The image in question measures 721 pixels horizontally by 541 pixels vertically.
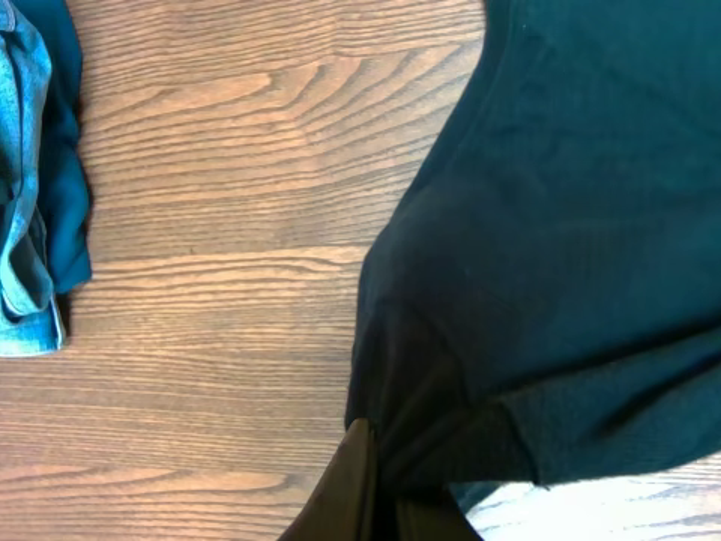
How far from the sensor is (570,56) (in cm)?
28.2

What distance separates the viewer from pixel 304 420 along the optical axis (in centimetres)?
34.7

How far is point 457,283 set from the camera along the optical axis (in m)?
0.280

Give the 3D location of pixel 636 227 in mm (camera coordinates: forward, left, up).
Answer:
(262, -153, 24)

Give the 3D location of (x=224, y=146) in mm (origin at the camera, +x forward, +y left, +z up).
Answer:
(350, 96, 87)

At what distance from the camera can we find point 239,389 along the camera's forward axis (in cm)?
35.8

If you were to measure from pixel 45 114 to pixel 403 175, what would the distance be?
0.251 m

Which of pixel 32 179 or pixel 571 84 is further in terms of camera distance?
pixel 32 179

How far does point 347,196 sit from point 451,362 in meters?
0.130

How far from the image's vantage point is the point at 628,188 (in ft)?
0.880

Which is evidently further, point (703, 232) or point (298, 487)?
point (298, 487)

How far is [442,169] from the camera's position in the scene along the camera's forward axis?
0.300 metres

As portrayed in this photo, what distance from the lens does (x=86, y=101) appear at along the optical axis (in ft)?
1.237

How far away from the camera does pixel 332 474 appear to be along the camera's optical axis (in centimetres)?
7.0

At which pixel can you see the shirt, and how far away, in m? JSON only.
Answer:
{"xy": [625, 226], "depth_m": 0.263}

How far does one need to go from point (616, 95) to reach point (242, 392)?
313 mm

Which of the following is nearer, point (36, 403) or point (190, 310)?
point (190, 310)

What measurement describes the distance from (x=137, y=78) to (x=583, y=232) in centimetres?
32.7
